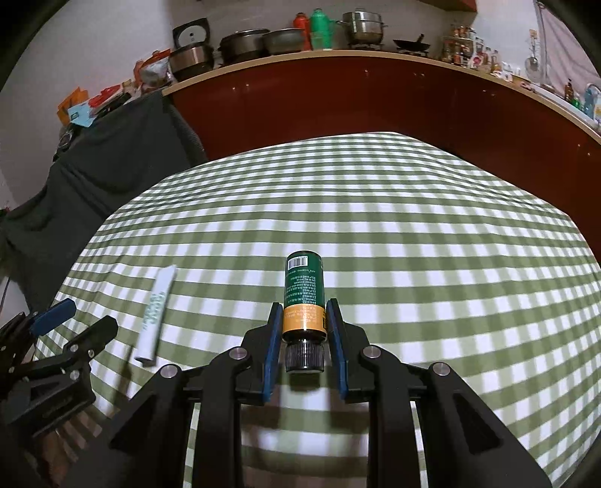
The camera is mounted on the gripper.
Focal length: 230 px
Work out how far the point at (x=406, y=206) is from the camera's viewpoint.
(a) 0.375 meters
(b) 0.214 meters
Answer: (b)
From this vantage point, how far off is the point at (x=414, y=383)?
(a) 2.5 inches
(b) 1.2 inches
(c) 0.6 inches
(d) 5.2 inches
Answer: (a)
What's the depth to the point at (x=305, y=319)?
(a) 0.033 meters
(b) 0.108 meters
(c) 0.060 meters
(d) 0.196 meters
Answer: (b)
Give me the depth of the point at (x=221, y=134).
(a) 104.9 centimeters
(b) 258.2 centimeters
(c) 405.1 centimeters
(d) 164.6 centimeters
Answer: (a)
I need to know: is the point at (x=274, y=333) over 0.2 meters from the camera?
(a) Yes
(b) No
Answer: (b)
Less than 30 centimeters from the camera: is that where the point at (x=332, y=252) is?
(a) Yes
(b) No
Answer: (a)
